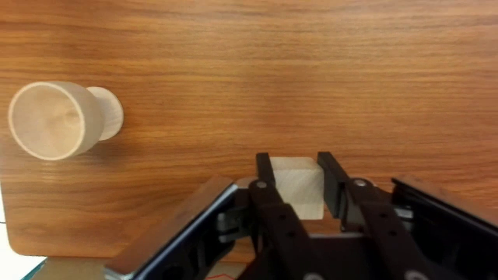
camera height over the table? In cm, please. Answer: It's 22.6 centimeters up.
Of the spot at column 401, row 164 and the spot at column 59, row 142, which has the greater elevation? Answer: The spot at column 59, row 142 is higher.
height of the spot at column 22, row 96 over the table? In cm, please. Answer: It's 5.8 centimeters up.
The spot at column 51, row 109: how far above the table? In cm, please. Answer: Its height is 4.7 centimeters.
